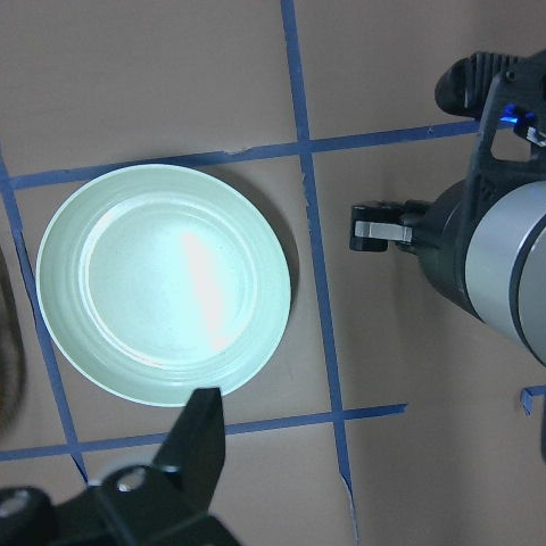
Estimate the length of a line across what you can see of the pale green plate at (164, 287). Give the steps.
Actual size ~ 19.6 cm
Edge pixels: (43, 316), (281, 252)
Size in pixels = sqrt((281 - 43)**2 + (316 - 252)**2) = 246 px
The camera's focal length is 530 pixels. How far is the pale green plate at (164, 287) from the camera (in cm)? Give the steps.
Depth = focal length * actual size / size in pixels = 530 * 19.6 / 246 = 42.2 cm
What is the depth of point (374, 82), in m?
0.410
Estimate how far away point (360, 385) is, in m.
0.473
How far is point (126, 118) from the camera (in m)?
0.409
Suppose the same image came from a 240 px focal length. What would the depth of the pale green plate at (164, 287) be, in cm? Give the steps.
Depth = focal length * actual size / size in pixels = 240 * 19.6 / 246 = 19.1 cm
